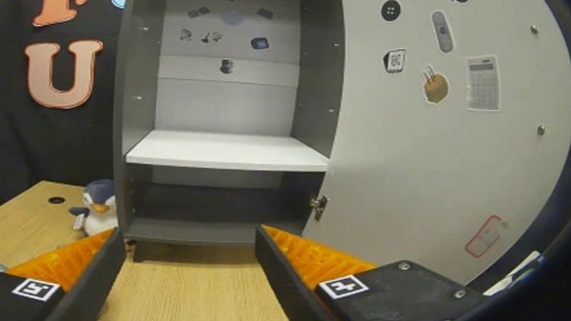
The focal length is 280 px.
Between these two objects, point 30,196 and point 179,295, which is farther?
point 30,196

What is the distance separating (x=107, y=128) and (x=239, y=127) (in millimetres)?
459

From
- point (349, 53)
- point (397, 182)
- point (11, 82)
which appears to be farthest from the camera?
point (11, 82)

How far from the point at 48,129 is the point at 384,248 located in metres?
1.048

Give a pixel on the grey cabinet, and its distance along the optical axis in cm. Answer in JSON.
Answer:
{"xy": [228, 96], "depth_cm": 72.1}

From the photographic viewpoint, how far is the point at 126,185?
0.457m

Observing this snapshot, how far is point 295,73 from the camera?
755 millimetres

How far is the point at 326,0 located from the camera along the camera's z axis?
510 millimetres

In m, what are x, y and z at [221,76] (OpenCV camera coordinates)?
(-0.166, -0.259, 0.697)

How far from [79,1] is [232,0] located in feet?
1.779

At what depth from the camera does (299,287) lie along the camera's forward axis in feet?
0.310

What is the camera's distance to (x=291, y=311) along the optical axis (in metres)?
0.097

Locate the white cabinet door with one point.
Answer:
(443, 113)

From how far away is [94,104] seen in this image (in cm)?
71.5

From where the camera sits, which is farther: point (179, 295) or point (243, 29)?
point (243, 29)

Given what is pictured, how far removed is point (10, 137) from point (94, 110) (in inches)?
15.96

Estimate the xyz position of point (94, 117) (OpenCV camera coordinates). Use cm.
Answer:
(-62.6, -15.7, 73.2)

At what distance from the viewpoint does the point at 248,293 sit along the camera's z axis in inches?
20.83

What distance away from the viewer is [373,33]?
361 millimetres
